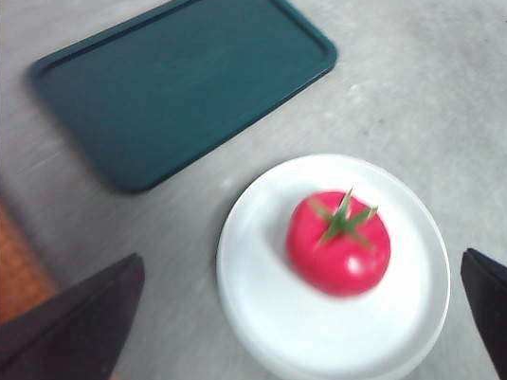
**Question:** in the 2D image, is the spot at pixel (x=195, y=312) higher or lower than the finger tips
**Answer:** lower

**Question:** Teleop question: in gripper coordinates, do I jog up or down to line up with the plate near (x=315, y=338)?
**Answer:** down

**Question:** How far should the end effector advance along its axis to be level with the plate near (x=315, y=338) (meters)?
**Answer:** 0.153 meters

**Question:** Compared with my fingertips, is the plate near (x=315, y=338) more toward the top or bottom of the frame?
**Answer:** bottom

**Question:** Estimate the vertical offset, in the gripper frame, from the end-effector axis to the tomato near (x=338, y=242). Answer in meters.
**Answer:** down by 0.088 meters

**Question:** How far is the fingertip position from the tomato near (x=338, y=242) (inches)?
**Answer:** 7.1 inches

